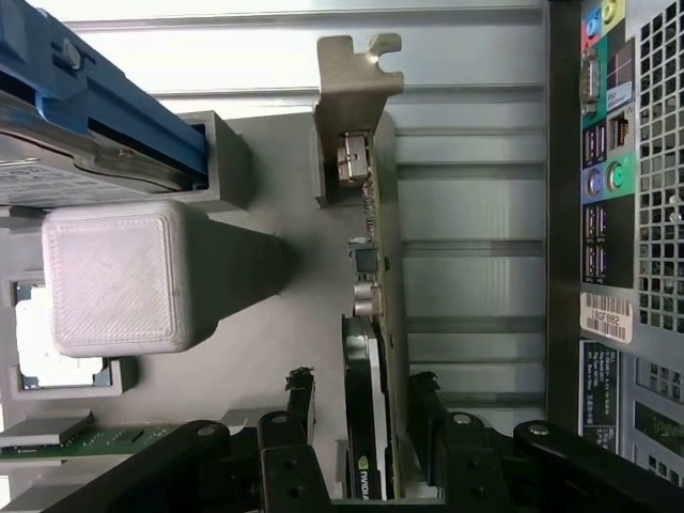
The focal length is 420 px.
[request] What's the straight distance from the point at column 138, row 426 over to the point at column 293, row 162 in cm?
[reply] 16.0
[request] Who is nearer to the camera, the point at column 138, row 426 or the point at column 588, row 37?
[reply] point at column 588, row 37
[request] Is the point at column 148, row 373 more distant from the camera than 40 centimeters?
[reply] no
